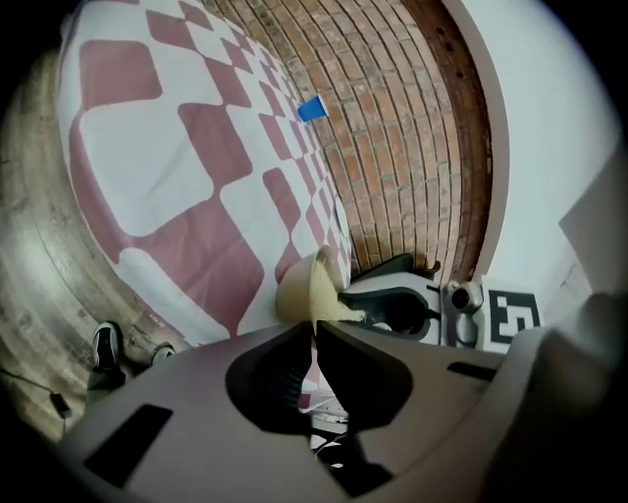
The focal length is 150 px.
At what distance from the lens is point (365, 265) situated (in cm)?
83.1

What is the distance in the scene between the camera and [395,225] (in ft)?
2.122

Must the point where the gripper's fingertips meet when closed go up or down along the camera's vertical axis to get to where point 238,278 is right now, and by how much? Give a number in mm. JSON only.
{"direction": "up", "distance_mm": 31}

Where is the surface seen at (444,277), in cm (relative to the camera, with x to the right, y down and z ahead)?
(82.0, 16.5, 76.4)

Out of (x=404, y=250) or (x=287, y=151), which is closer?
(x=287, y=151)

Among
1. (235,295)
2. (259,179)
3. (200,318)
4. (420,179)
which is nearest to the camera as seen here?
(200,318)

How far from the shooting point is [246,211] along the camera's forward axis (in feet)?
0.437

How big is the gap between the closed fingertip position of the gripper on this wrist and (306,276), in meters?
0.041

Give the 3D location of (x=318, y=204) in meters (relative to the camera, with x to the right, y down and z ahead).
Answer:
(0.009, -0.112, 0.347)

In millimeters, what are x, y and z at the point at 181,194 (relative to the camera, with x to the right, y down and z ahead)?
(-90, -39, 77)

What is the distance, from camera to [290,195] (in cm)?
22.4

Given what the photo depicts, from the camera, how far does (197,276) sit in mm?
82

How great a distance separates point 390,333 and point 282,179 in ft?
0.776

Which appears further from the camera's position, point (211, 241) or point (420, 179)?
point (420, 179)

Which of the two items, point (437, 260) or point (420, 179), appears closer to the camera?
point (420, 179)

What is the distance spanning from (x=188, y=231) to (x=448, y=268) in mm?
1103

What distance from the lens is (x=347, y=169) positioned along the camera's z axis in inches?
21.50

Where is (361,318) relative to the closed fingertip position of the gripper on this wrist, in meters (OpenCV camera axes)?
(0.049, 0.028, 0.057)

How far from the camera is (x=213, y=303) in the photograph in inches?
3.46

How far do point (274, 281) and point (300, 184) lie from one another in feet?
0.654

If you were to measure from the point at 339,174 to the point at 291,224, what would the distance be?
46.8 cm

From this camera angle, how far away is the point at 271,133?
7.73 inches

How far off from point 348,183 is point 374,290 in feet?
1.799

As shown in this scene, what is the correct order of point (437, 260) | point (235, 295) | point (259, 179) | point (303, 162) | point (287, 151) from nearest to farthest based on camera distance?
1. point (235, 295)
2. point (259, 179)
3. point (287, 151)
4. point (303, 162)
5. point (437, 260)

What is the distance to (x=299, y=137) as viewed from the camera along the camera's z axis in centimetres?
31.8

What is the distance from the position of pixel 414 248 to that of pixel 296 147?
72.4 centimetres

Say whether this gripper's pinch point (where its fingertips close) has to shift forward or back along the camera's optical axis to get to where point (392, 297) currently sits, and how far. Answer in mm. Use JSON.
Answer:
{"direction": "forward", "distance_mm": 34}
